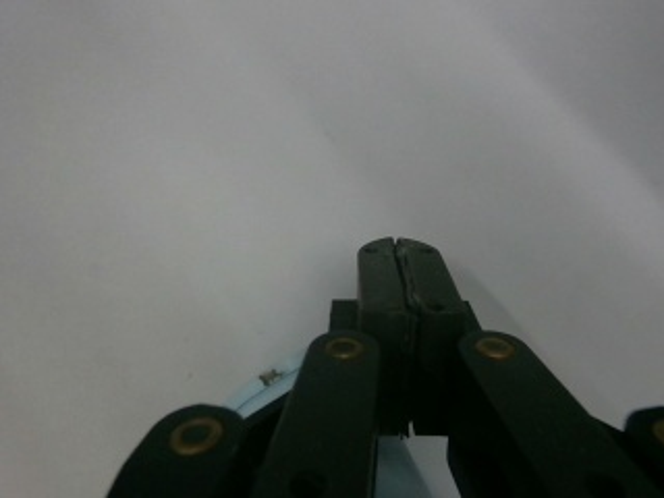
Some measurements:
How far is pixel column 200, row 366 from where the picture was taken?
Roughly 11.9 centimetres.
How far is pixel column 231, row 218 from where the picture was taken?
Roughly 12.6 centimetres.
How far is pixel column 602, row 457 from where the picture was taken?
Roughly 4.7 centimetres.
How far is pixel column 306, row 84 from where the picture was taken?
Roughly 13.3 centimetres.
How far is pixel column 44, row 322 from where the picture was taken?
Roughly 12.4 centimetres.
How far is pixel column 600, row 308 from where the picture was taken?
Roughly 11.3 centimetres.
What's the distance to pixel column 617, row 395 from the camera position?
Roughly 10.8 centimetres.
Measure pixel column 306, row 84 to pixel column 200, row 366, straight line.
Roughly 8.4 centimetres.
